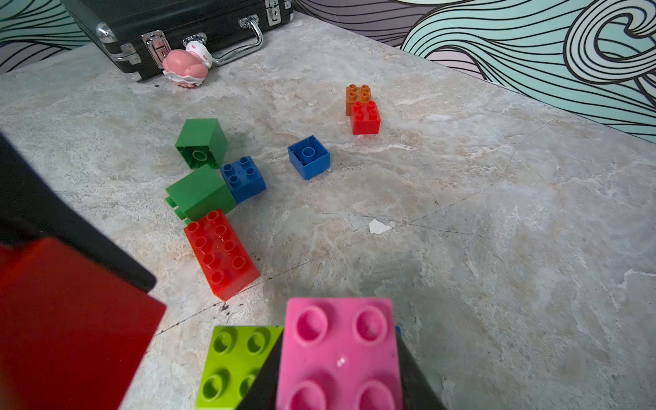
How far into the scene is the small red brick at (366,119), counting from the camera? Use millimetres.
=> Estimated at 276 millimetres.
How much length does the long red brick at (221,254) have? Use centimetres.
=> 6.7 centimetres.
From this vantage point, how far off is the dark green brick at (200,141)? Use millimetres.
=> Close to 234 millimetres.
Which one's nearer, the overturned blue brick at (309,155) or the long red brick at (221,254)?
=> The long red brick.
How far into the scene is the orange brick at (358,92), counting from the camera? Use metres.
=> The depth is 0.311 metres.
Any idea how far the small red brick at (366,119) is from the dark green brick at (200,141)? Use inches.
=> Looks like 7.2 inches.
